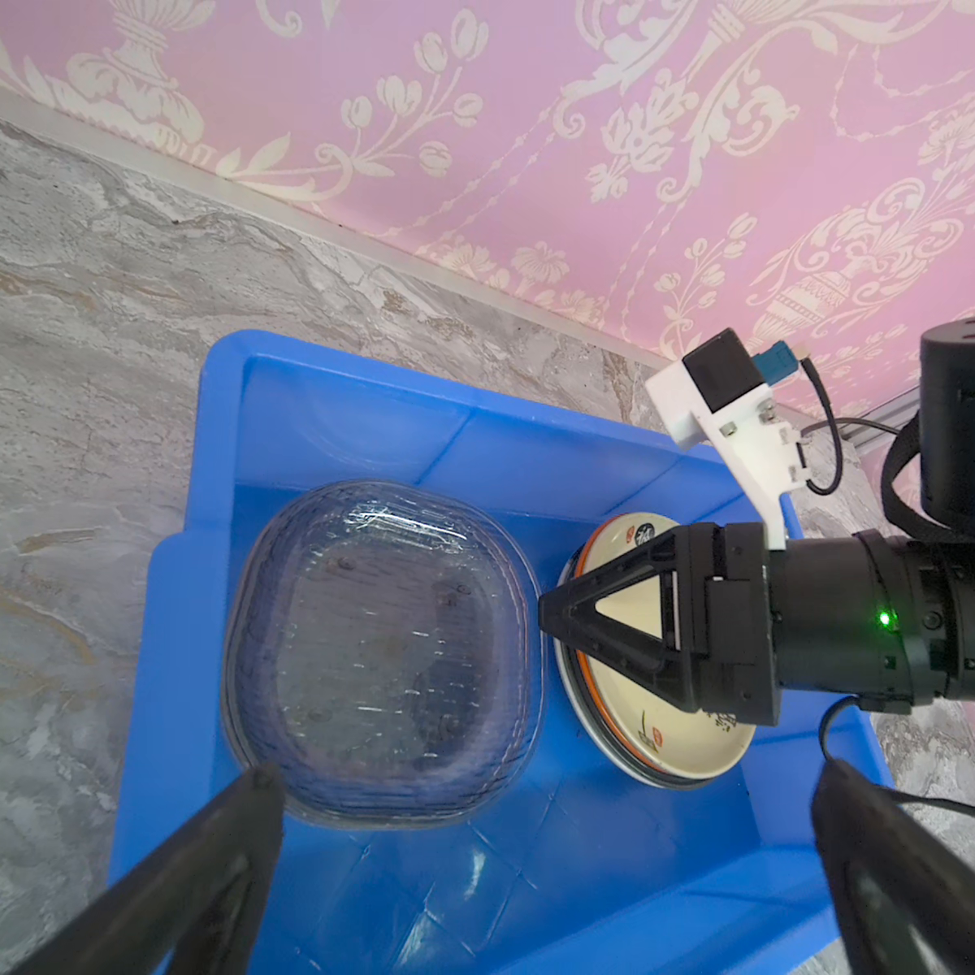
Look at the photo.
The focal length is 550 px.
Input: which direction should the robot hand go, and how much, to face the blue plastic bin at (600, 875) straight on
Roughly is fine.
Output: right: 28 millimeters and down: 221 millimeters
Input: In 3D, how far are the fingertips from the cream plate at (681, 743)? Roughly is fine.
Output: 254 millimeters
Input: Approach-axis distance from fingertips to the blue plastic bin, please. Roughly is fine.
Output: 109 millimeters
